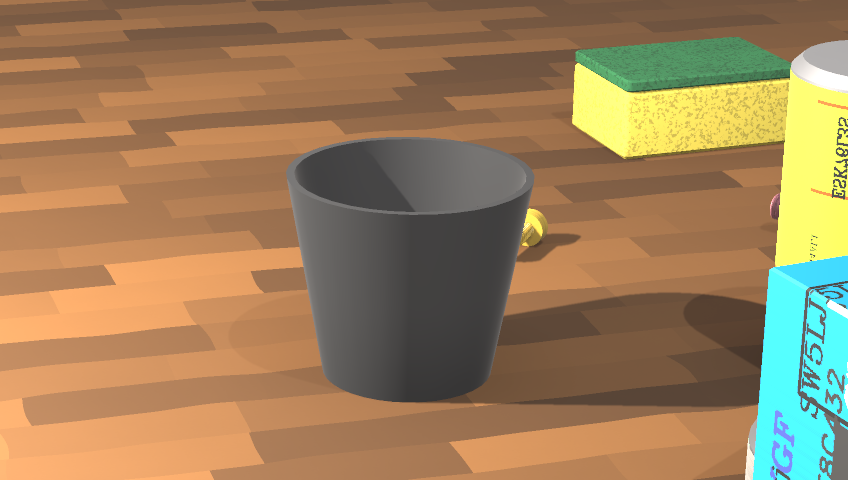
the cup at 408,270 depth (from camera): 77.5cm.
the sponge at 681,96 camera depth: 108.0cm.
the surface at 395,236 depth (from camera): 76.9cm.
